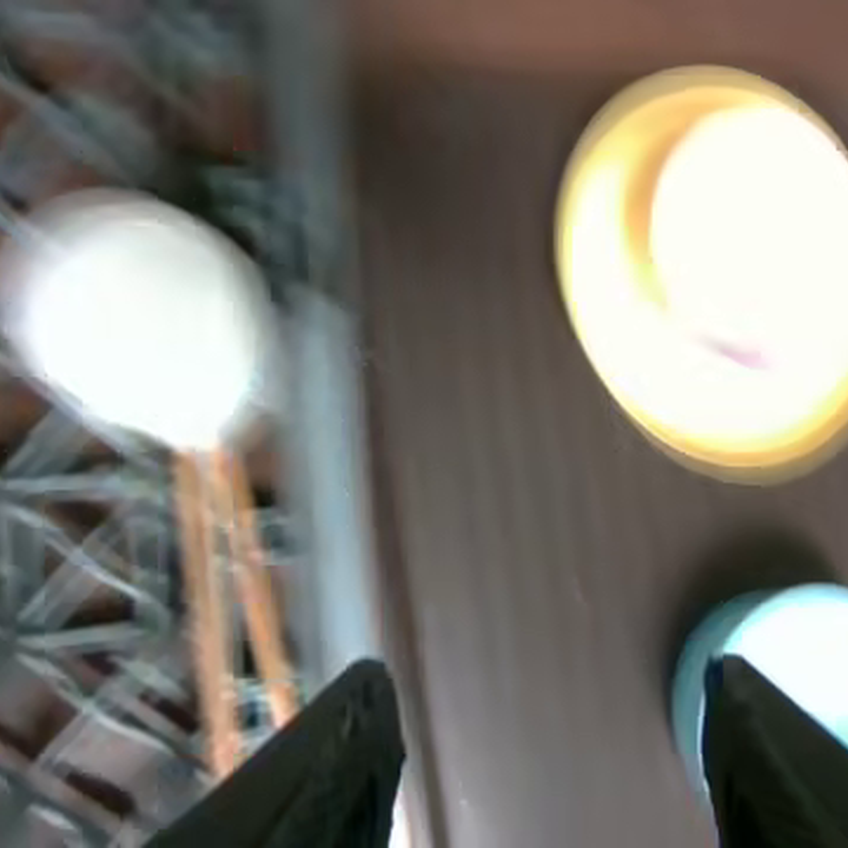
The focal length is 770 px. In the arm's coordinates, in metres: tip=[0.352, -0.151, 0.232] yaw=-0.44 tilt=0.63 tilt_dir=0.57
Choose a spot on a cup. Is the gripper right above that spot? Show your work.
Cup: pixel (135, 319)
Where the gripper would land: (331, 542)
Gap right in the picture ≈ -0.063 m
Gap up in the picture ≈ 0.069 m
Picture right, in the arm's axes = (cos(yaw), sin(yaw)) = (cos(-0.44), sin(-0.44)) = (0.905, -0.426)
Picture up, in the arm's axes = (-sin(yaw), cos(yaw)) = (0.426, 0.905)
Move = gap right * picture right + gap up * picture up = -0.063 * (0.905, -0.426) + 0.069 * (0.426, 0.905) = (-0.028, 0.089) m
New position = tip + move = (0.352, -0.151) + (-0.028, 0.089) = (0.324, -0.062) m
Length of the move = sqrt((-0.028)^2 + 0.089^2) = 0.093 m
Lined up (within 0.02 m)? 0.093 >= 0.02, so no
